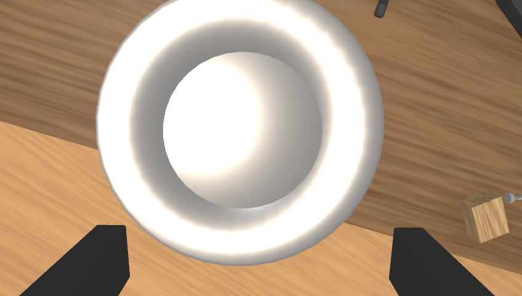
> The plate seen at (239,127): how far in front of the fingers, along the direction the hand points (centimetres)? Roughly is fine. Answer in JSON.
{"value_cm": 20}
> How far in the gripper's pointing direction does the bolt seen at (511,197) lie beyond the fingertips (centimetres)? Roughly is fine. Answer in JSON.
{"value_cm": 22}
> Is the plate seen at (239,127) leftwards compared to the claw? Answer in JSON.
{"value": true}
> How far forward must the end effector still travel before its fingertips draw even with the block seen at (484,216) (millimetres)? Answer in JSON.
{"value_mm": 205}
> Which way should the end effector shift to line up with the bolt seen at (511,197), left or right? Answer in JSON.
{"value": "right"}
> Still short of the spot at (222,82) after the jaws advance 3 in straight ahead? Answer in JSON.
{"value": true}
